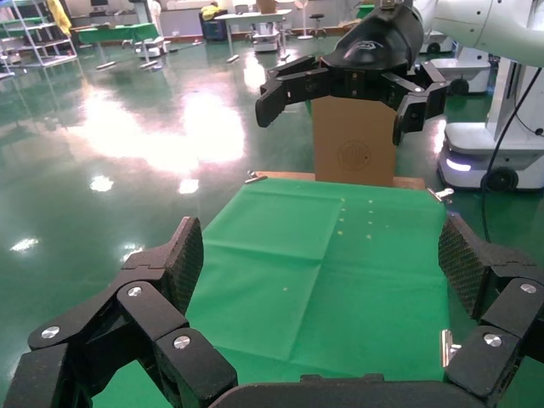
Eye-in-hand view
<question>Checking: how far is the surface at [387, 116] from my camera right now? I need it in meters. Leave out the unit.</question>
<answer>1.771</answer>
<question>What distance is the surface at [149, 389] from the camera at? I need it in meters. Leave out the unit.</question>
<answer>0.592</answer>
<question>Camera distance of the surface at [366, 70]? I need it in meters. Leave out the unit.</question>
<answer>0.315</answer>
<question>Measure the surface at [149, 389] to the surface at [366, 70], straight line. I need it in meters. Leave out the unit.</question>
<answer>0.566</answer>
